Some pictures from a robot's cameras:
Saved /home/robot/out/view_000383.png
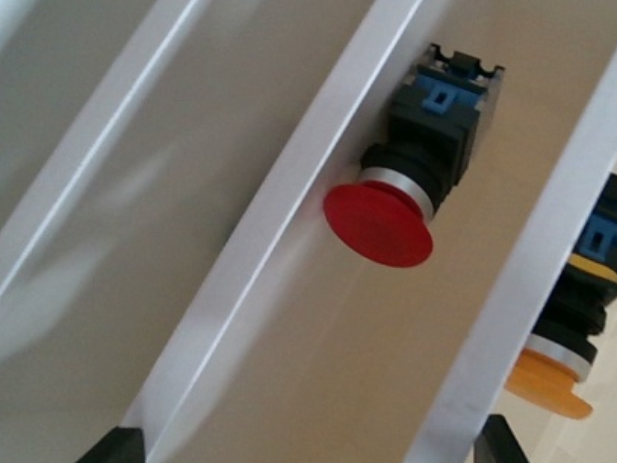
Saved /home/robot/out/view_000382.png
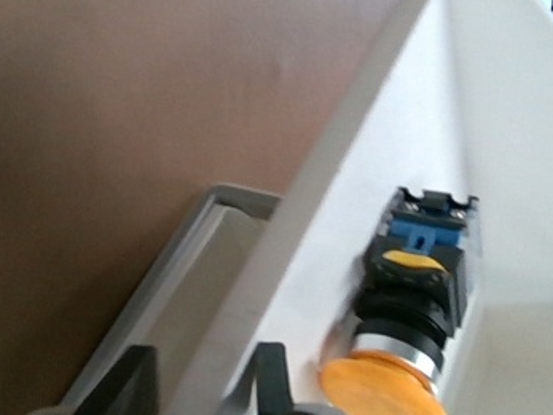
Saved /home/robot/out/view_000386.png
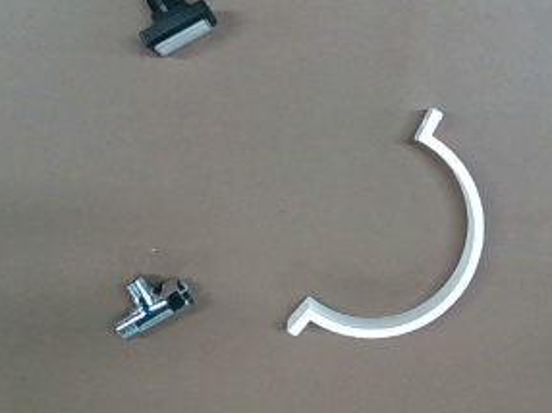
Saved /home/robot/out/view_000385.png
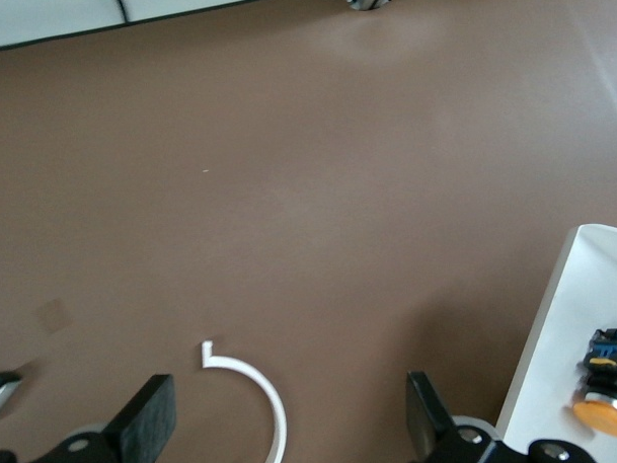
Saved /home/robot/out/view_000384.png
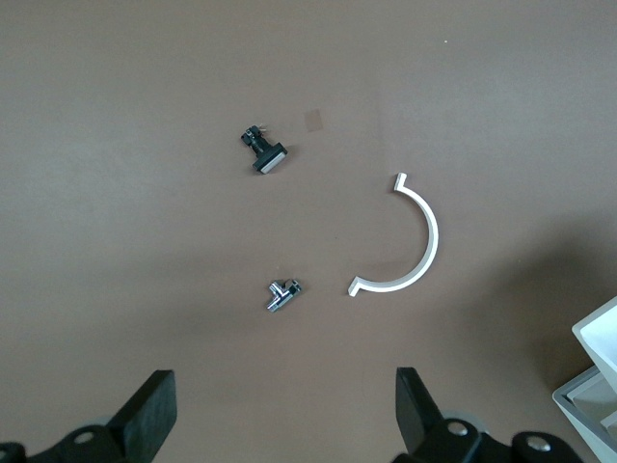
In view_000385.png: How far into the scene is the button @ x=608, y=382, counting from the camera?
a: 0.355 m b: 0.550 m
a: 0.355 m
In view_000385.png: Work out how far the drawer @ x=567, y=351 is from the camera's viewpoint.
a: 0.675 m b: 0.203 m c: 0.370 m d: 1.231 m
c: 0.370 m
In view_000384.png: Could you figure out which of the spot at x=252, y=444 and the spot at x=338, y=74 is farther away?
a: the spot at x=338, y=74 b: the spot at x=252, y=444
b: the spot at x=252, y=444
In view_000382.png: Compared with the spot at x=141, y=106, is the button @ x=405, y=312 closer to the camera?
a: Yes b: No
a: Yes
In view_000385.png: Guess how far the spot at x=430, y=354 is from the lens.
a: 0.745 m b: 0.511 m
b: 0.511 m
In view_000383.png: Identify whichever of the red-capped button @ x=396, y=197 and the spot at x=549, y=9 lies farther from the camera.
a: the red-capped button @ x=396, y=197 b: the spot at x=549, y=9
b: the spot at x=549, y=9
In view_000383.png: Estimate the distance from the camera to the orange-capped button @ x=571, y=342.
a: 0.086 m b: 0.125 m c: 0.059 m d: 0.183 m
d: 0.183 m
